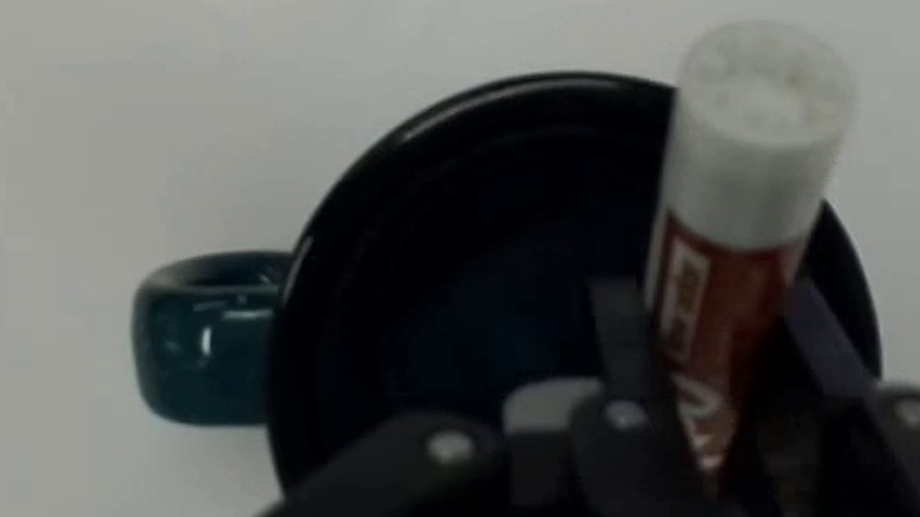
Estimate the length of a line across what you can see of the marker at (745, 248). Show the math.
Real size: about 1.8 cm
Opposite edges: (656, 217), (798, 267)
Size in pixels = sqrt((798 - 656)^2 + (267 - 217)^2) = 151 px
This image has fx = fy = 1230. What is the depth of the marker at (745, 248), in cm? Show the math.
Distance from the camera = focal length * real size / size in pixels = 1230 * 1.8 / 151 = 14.7 cm
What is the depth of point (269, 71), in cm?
28.9
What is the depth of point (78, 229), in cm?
29.3
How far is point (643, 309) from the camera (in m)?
0.156
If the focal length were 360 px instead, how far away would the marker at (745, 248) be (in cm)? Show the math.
Distance from the camera = focal length * real size / size in pixels = 360 * 1.8 / 151 = 4.3 cm
